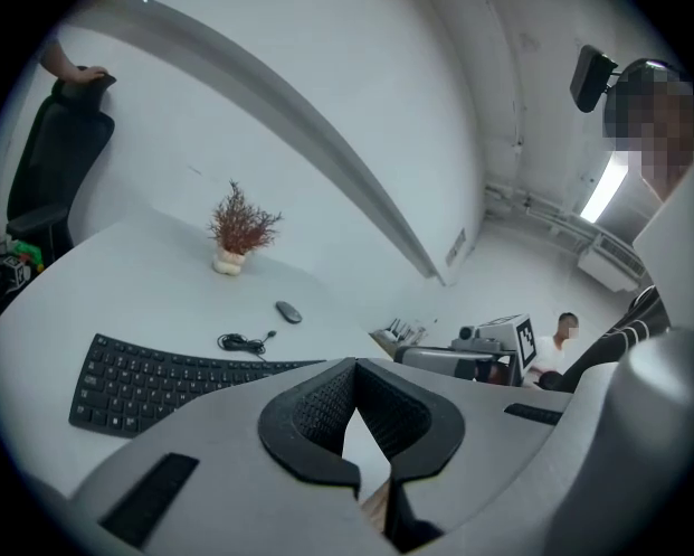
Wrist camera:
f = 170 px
depth order pixel <455, 364> vs the mouse at pixel <288, 312> - farther = the mouse at pixel <288, 312>
depth to pixel <369, 206> = 1.171 m
Euclidean pixel <441, 322>–pixel <229, 252> = 3.065 m
distance between pixel <395, 312> and the mouse at pixel <288, 312> = 1.989 m
distance from camera to pixel <229, 252> = 0.476 m
depth of pixel <441, 322> = 2.626 m
distance between pixel <354, 256> and pixel <369, 206> = 0.400 m
pixel <354, 256> camera range = 1.326 m
